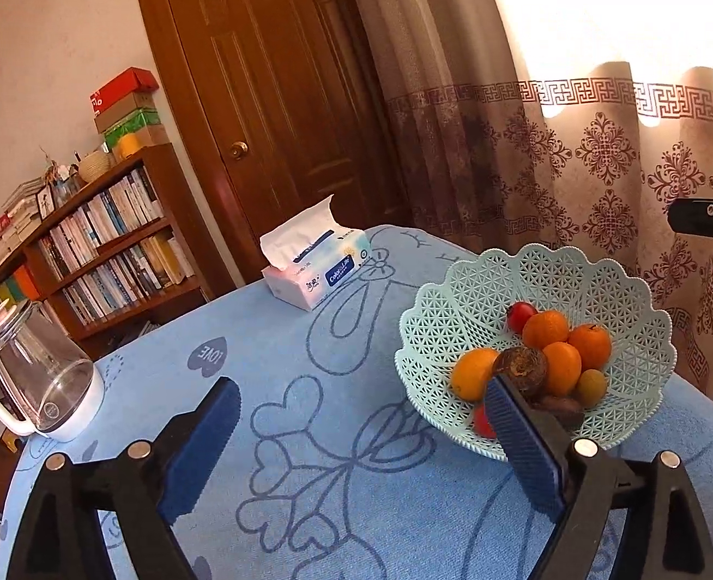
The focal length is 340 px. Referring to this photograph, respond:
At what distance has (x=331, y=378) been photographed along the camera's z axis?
12.08 inches

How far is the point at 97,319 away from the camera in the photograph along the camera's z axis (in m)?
1.21

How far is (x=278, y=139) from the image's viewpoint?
118.4 centimetres

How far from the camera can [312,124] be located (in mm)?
1174

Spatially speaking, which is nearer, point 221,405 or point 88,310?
point 221,405

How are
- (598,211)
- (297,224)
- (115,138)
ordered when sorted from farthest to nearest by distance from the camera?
1. (115,138)
2. (598,211)
3. (297,224)

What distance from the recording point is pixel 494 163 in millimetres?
845

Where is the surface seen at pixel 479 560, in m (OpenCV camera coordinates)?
(0.071, 0.159, 0.139)

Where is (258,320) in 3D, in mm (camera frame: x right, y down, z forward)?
(-131, 41, 434)

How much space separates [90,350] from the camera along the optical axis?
1244mm

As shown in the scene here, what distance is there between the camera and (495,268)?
0.991 ft

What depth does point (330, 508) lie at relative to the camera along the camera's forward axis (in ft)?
0.65

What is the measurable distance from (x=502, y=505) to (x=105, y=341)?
1.69 meters

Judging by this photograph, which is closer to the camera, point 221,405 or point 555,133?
point 221,405

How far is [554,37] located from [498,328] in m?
0.58

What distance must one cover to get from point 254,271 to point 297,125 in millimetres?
641

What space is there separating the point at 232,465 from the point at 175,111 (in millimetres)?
1322

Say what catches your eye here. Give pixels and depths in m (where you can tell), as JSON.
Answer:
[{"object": "bookshelf", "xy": [109, 254], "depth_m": 1.056}, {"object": "glass jug", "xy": [38, 380]}, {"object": "pale green lattice basket", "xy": [633, 298], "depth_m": 0.208}, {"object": "tissue box", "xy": [316, 276], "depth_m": 0.410}]
